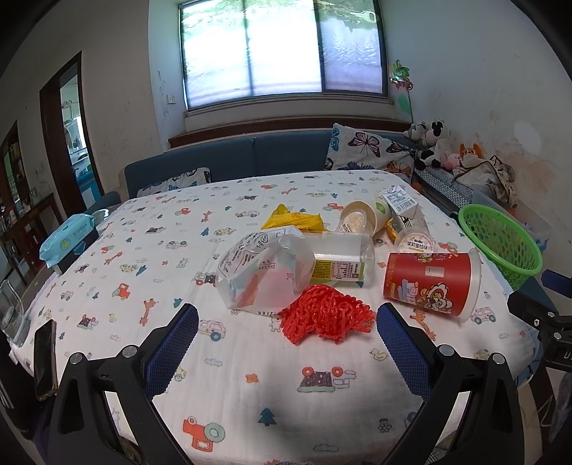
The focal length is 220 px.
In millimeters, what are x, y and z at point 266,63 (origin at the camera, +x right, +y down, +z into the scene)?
(-176, -1707, 1575)

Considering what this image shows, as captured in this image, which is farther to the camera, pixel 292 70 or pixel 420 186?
pixel 292 70

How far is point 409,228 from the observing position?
293 millimetres

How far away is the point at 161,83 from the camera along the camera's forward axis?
1.22 metres

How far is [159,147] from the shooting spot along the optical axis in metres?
1.38

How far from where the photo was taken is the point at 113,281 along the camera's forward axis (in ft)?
1.04

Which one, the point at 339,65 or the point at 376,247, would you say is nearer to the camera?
the point at 376,247

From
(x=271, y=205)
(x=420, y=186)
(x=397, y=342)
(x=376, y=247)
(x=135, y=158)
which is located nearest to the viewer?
(x=397, y=342)

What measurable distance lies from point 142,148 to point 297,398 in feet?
6.15

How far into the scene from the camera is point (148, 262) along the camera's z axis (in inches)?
14.22

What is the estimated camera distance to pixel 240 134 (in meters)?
1.47

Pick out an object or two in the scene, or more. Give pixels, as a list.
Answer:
- yellow wrapper (293,222)

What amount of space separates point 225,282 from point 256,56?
2.23 metres

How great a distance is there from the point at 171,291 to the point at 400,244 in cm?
35.6

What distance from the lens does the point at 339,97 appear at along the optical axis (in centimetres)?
170.0

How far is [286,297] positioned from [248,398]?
11.3 cm

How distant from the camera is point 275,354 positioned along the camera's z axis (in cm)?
21.2

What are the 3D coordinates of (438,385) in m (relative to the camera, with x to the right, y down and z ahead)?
(0.048, 0.044, 0.045)
